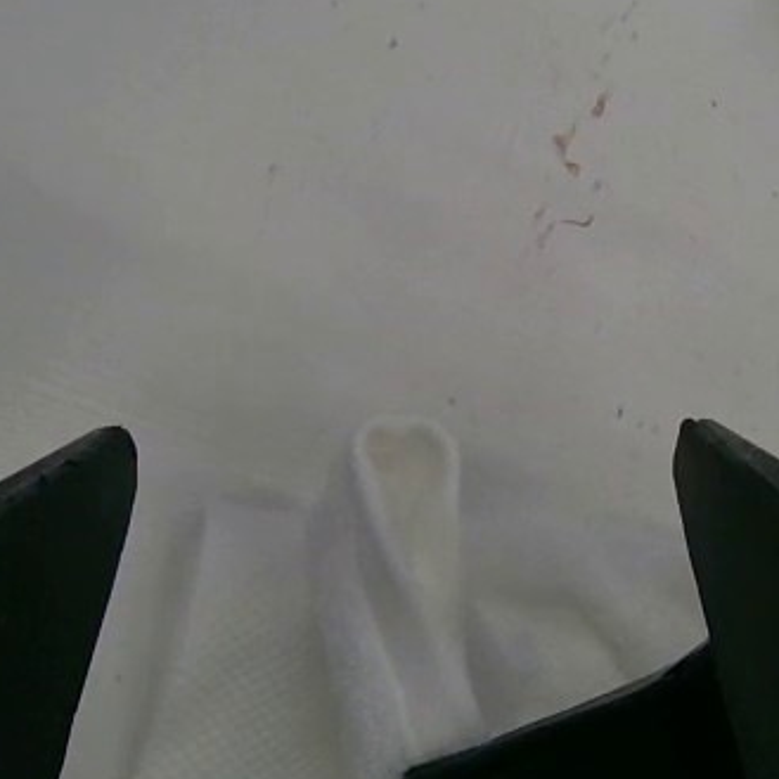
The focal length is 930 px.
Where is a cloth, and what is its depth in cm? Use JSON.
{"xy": [377, 631], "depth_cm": 33.1}
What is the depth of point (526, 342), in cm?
40.4
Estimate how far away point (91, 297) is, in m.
0.352
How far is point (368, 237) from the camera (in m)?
0.397
